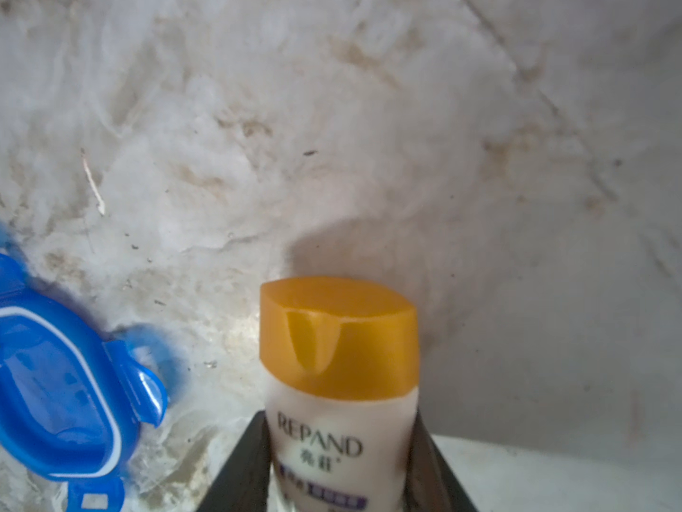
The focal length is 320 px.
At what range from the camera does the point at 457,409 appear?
9.4 centimetres

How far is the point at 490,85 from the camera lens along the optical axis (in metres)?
0.068

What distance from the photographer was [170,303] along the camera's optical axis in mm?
107

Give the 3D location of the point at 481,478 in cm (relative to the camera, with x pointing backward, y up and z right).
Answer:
(-10.0, -6.3, 4.3)

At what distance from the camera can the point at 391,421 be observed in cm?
7.0

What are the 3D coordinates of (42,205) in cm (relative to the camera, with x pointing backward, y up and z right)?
(-10.7, 1.6, -10.3)

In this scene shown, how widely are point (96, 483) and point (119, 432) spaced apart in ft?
0.145

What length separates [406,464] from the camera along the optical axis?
0.263ft

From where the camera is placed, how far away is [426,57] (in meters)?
0.069

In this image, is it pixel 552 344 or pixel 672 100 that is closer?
pixel 672 100

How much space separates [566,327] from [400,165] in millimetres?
55

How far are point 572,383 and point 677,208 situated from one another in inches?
1.74

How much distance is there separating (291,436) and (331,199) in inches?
2.12

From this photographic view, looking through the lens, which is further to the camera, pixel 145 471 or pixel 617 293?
pixel 145 471

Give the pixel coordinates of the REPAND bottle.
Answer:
[338,347]

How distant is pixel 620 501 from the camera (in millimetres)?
91

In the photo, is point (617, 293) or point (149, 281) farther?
point (149, 281)

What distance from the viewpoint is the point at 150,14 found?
0.079 meters
